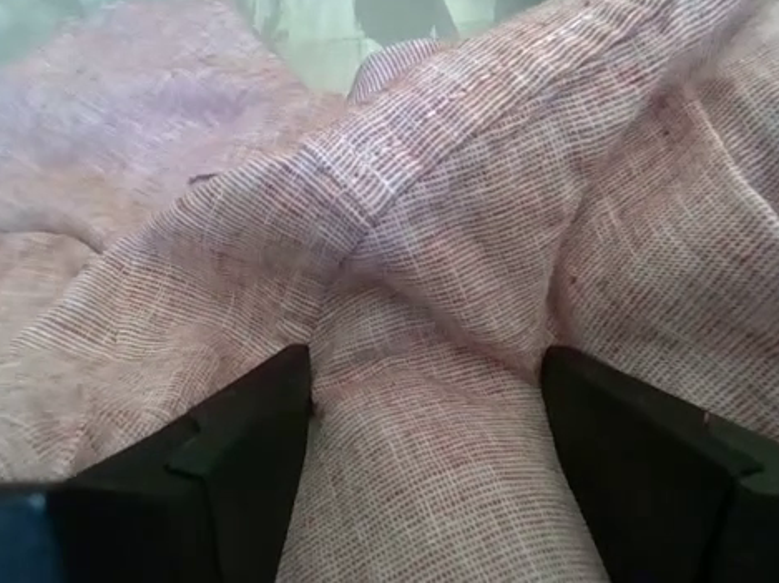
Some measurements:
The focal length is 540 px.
Compared with the jaws, the pink garment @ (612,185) is off to the right.
In the gripper's own frame, the pink garment's up/down displacement from the approach line is 4 cm up.
